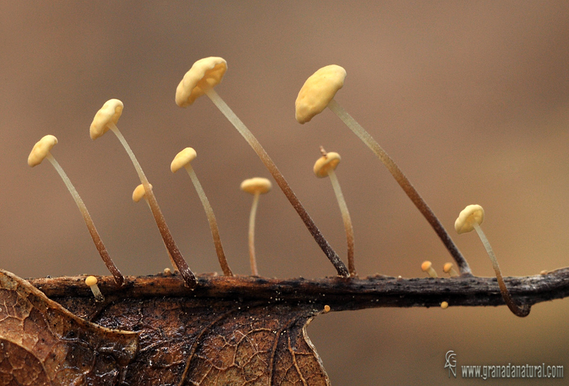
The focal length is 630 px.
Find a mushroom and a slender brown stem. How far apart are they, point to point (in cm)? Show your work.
Mushroom: pixel (206, 85), depth: about 3.7 cm
Slender brown stem: pixel (280, 182), depth: about 3.7 cm
Difference in the image plane: about 0.7 cm
Depth difference = 3.7 - 3.7 = 0.0 cm
Distance = sqrt(difference in the image plane^2 + depth difference^2) = sqrt(0.7^2 + 0.0^2) = 0.7 cm
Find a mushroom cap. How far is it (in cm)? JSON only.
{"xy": [318, 92], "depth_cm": 3.5}
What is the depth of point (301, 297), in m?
0.039
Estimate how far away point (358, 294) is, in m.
0.040
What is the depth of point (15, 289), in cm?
3.4
